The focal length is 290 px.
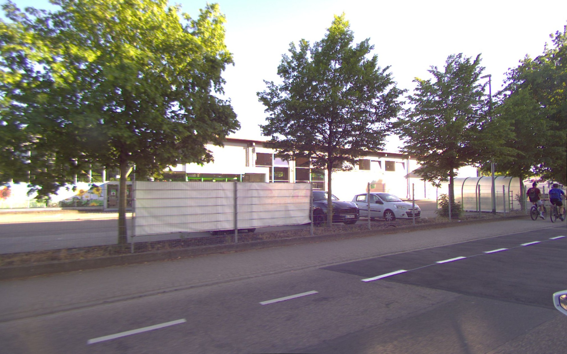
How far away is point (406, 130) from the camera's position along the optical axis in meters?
14.6

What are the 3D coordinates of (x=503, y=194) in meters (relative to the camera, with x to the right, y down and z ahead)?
(14.42, 0.97, 19.25)

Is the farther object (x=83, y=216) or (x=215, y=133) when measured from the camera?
(x=83, y=216)

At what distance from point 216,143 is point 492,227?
34.8 ft

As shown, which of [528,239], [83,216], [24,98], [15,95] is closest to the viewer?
[24,98]

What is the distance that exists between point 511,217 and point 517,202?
4.58 metres

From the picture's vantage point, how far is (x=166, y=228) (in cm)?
705

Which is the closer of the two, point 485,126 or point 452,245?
point 452,245

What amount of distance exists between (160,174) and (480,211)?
17.1 meters

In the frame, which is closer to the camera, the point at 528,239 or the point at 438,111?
the point at 528,239

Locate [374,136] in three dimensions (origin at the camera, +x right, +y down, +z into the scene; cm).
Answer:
(288, -133, 941)

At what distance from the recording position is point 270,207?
8486mm

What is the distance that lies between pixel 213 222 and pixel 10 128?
4351 mm

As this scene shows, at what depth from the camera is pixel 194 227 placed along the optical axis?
736 cm

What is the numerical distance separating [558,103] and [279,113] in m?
20.9

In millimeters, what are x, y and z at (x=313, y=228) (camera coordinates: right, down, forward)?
(938, 1594, 9688)

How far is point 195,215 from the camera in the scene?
740cm

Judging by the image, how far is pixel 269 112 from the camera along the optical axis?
32.7 feet

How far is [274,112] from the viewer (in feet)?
33.7

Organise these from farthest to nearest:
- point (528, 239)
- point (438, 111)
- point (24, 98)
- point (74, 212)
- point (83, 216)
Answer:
point (74, 212) > point (83, 216) > point (438, 111) > point (528, 239) > point (24, 98)

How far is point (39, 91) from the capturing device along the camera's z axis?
599 centimetres

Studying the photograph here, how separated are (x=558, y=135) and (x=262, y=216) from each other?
19333 millimetres

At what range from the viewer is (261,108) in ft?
31.6
